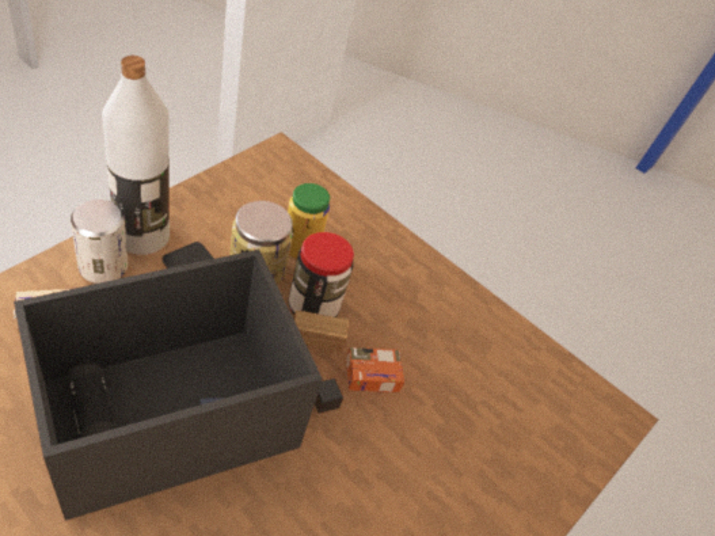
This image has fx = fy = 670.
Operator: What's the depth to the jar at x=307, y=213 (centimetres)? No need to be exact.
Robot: ~100 centimeters
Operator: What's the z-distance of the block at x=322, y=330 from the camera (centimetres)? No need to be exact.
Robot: ~95 centimeters
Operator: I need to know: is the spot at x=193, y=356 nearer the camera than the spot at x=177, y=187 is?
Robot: yes
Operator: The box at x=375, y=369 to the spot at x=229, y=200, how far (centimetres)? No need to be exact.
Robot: ~40 centimeters
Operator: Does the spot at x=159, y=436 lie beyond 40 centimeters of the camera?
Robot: yes
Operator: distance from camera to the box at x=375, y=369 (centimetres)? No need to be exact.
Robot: ~94 centimeters
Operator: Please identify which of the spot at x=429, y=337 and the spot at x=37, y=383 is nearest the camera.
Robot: the spot at x=37, y=383
